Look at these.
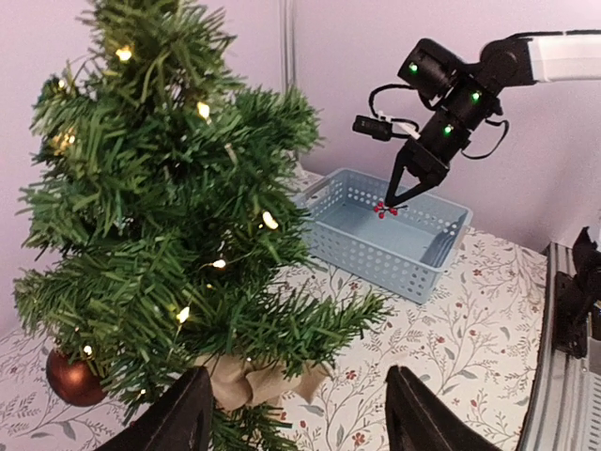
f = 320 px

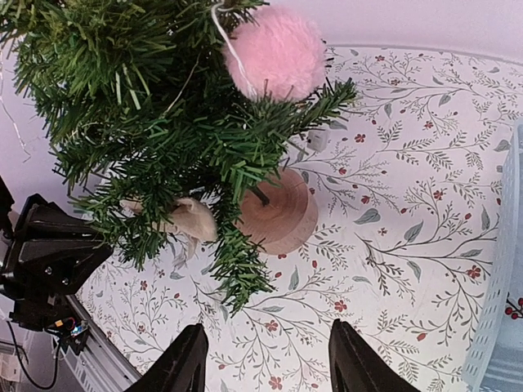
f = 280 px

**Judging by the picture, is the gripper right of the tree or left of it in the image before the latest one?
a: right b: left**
a

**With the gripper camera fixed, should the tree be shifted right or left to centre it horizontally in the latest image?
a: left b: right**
b

